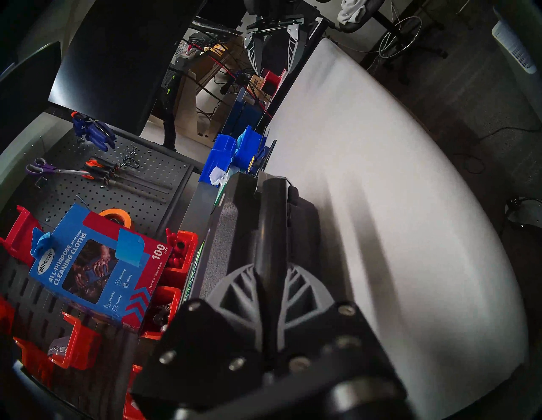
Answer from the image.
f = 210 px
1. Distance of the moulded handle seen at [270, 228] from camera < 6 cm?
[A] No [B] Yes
A
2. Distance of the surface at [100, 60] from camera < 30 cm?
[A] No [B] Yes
A
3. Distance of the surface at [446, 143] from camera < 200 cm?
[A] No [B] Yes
B
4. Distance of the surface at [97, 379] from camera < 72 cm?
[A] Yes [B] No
A
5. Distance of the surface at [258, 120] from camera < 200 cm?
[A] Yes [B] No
A
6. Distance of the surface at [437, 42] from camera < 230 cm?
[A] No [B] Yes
B
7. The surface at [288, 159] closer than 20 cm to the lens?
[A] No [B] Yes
A
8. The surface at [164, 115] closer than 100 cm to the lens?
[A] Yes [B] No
A
